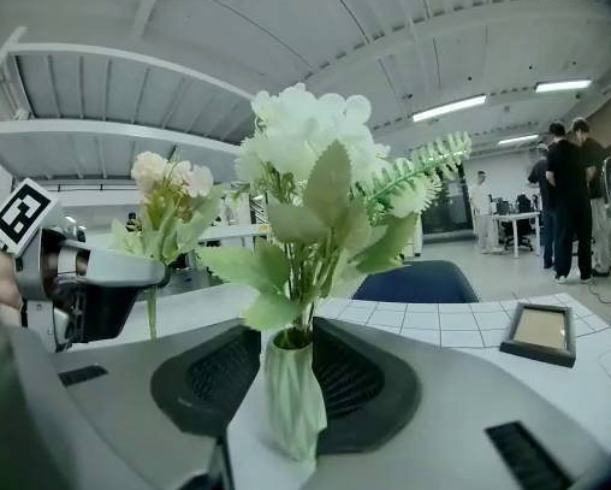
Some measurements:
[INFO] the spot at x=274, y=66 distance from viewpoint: 154.3 cm
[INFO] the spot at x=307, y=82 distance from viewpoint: 182.0 cm
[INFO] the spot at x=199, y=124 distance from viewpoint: 105.4 cm
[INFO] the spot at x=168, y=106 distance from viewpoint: 77.5 cm
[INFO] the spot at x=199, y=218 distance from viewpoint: 19.9 cm
